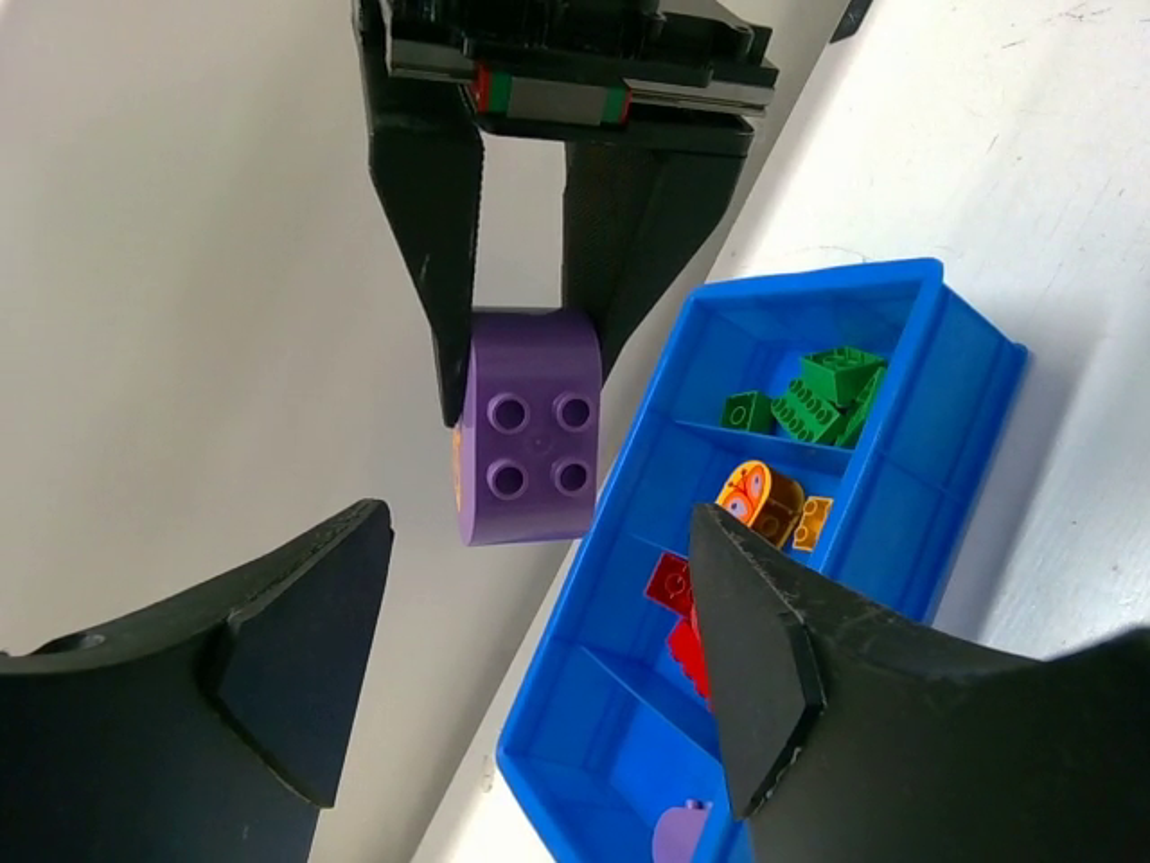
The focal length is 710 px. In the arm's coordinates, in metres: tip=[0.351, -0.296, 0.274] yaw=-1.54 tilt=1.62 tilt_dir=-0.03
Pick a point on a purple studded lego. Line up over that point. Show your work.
Purple studded lego: at (529, 423)
Going straight down, the gripper lands at: (1109, 774)
Error right in the image ≈ -0.002 m
Error up in the image ≈ 0.028 m
Image right, in the arm's axes = (cos(yaw), sin(yaw)) = (cos(-1.54), sin(-1.54)) = (0.031, -1.000)
Image up, in the arm's axes = (-sin(yaw), cos(yaw)) = (1.000, 0.031)
Move = error right * image right + error up * image up = -0.002 * (0.031, -1.000) + 0.028 * (1.000, 0.031) = (0.028, 0.003) m
New position = tip + move = (0.351, -0.296) + (0.028, 0.003) = (0.379, -0.293) m
Length of the move = sqrt(0.028^2 + 0.003^2) = 0.028 m
Lined up already (within 0.02 m)? 0.028 >= 0.02, so no
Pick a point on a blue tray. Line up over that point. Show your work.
Blue tray: at (608, 741)
Going straight down, the gripper lands at: (1109, 774)
Error right in the image ≈ -0.279 m
Error up in the image ≈ 0.093 m
Image right, in the arm's axes = (cos(yaw), sin(yaw)) = (cos(-1.54), sin(-1.54)) = (0.031, -1.000)
Image up, in the arm's axes = (-sin(yaw), cos(yaw)) = (1.000, 0.031)
Move = error right * image right + error up * image up = -0.279 * (0.031, -1.000) + 0.093 * (1.000, 0.031) = (0.084, 0.282) m
New position = tip + move = (0.351, -0.296) + (0.084, 0.282) = (0.435, -0.014) m
Length of the move = sqrt(0.084^2 + 0.282^2) = 0.294 m
Lined up already (within 0.02 m)? 0.294 >= 0.02, so no
